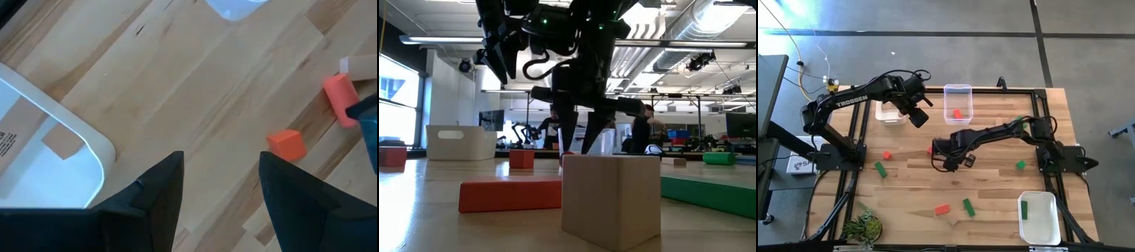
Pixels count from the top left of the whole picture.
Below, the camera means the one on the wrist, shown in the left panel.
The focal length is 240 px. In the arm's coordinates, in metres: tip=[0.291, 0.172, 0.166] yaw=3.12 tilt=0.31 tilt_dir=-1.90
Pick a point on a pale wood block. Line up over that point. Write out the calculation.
Pale wood block: at (367, 65)
Where the gripper would land: (198, 131)
Error right in the picture ≈ 0.208 m
Error up in the picture ≈ 0.081 m
Picture right, in the arm's axes = (cos(yaw), sin(yaw)) = (cos(3.12), sin(3.12)) = (-1.000, 0.022)
Picture up, in the arm's axes = (-sin(yaw), cos(yaw)) = (-0.022, -1.000)
Move = error right × picture right + error up × picture up = 0.208 × (-1.000, 0.022) + 0.081 × (-0.022, -1.000) = (-0.210, -0.076) m
Target = tip + move = (0.291, 0.172) + (-0.210, -0.076) = (0.081, 0.096) m
Distance to move = √((-0.210)² + (-0.076)²) = 0.223 m
Lined up before the move (within 0.02 m)? 0.223 ≥ 0.02, so no
